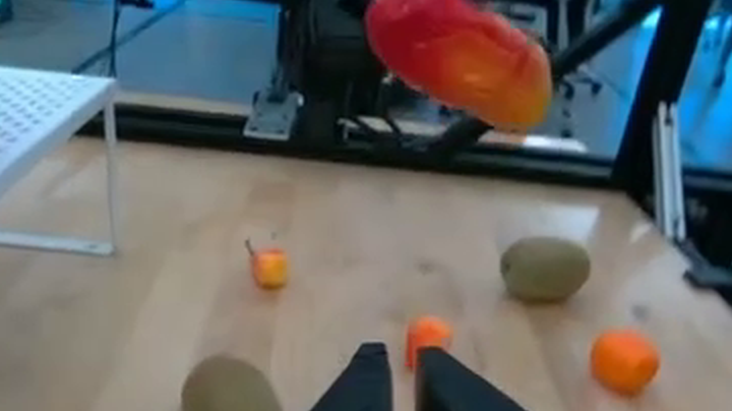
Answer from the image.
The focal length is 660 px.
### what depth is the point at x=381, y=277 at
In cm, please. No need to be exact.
It's about 53 cm away.

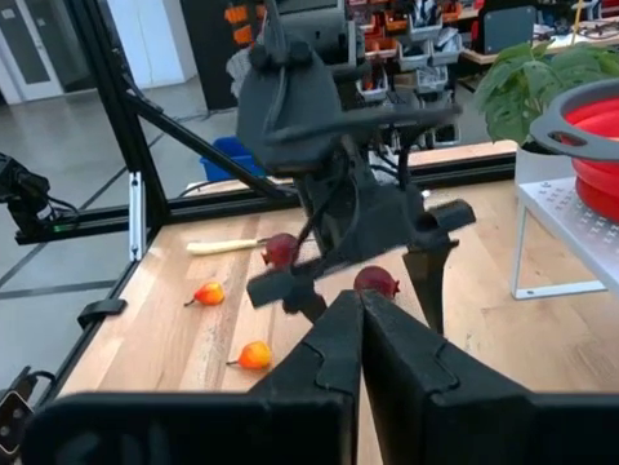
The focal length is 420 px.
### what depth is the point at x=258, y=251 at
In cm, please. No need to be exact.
It's about 64 cm away.

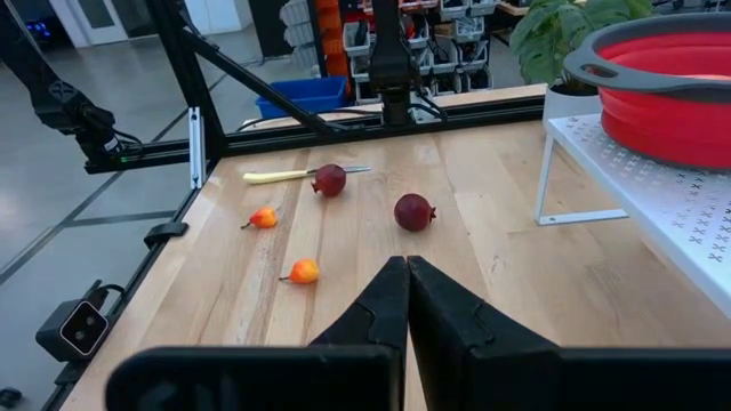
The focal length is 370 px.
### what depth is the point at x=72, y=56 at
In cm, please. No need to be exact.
It's about 548 cm away.

